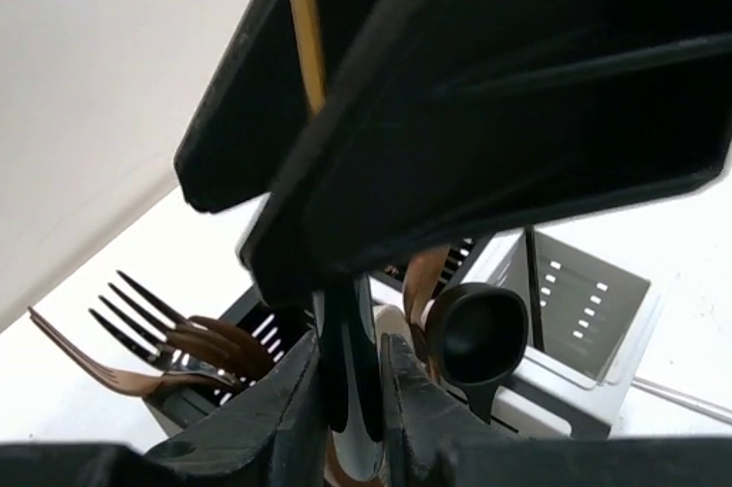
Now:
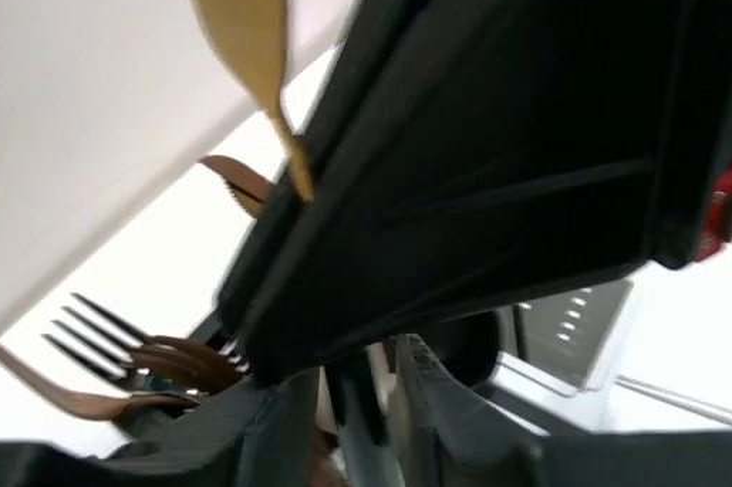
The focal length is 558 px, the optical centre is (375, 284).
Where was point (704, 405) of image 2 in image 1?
[709, 406]
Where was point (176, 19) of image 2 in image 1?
[205, 8]
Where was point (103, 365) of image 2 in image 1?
[140, 344]
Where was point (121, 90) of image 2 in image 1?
[149, 77]
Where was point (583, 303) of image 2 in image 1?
[598, 301]
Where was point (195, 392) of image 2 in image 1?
[225, 373]
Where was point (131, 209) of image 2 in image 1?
[152, 195]
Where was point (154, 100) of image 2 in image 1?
[179, 88]
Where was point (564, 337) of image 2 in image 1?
[578, 334]
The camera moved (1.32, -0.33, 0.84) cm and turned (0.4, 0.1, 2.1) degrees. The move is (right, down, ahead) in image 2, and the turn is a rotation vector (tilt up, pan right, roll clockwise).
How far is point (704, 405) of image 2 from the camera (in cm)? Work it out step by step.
In image 1: (709, 406)
Lens distortion: small
Corrected for the turn = (709, 406) rotated by (-0.4, -0.1, -2.1) degrees = (712, 398)
Shift in x = 712 - 704 = 8 px, too small to triangulate
Depth ≈ 38.7 cm
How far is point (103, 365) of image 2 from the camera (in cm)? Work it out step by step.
In image 1: (140, 344)
Lens distortion: small
Corrected for the turn = (140, 344) rotated by (-0.4, -0.1, -2.1) degrees = (141, 357)
Shift in x = 141 - 103 = 38 px
Pixels from centre = 141 - 375 = -234 px
Depth = (focal length · move right - pixels from centre · move ahead) / shift = (558 · 1.32 - (-234) · 0.84) / 38 = (736.56 - (-196.56)) / 38 = 933.12 / 38 = 24.6 cm
